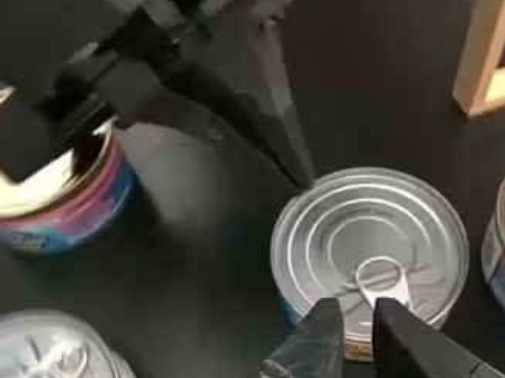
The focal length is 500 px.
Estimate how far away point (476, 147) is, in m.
0.291
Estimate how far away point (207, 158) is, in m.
0.296
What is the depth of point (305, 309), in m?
0.209
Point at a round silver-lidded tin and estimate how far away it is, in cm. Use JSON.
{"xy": [371, 213], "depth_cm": 23.0}
